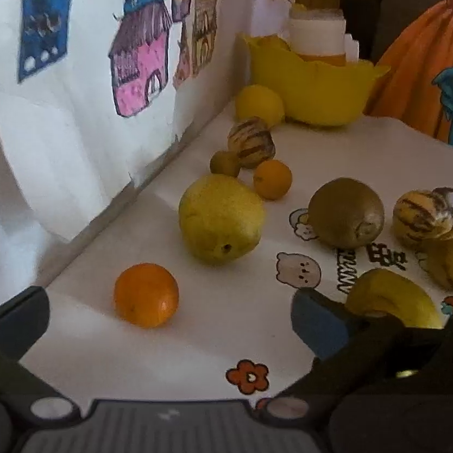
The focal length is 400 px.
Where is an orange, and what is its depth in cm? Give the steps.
Position in the image: (146, 295)
Endpoints: (112, 296), (178, 296)
Span in pixels = 178 - 112 = 66 px
Actual span: about 3.4 cm
Depth = focal length * actual span / span in pixels = 400 * 3.4 / 66 = 20.6 cm
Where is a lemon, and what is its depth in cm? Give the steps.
Position in the image: (258, 105)
Endpoints: (234, 100), (284, 111)
Span in pixels = sqrt((284 - 234)^2 + (111 - 100)^2) = 51 px
Actual span: about 6.4 cm
Depth = focal length * actual span / span in pixels = 400 * 6.4 / 51 = 50.2 cm
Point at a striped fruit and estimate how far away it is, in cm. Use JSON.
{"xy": [421, 218], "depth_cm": 26.9}
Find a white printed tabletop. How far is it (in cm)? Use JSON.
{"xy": [209, 349], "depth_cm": 19.5}
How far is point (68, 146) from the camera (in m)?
0.196
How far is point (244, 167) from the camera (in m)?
0.390
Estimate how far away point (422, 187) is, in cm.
40.3
